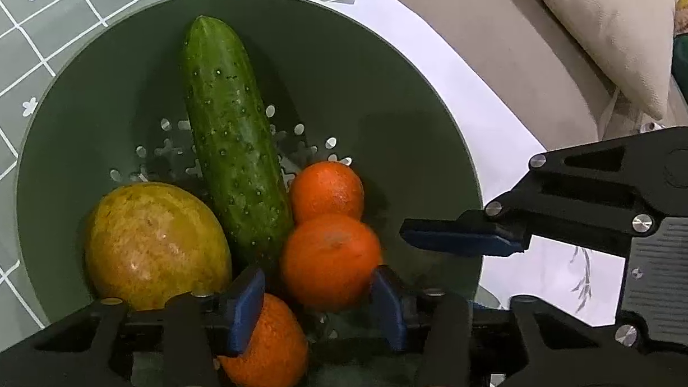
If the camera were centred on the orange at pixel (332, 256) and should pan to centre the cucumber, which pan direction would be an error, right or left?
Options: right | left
right

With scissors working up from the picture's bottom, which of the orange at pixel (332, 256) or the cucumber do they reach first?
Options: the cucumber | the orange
the orange

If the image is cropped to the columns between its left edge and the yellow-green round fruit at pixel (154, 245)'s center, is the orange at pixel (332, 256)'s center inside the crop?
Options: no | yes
no

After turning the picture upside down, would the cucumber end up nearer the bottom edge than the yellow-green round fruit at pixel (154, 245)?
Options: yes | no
yes

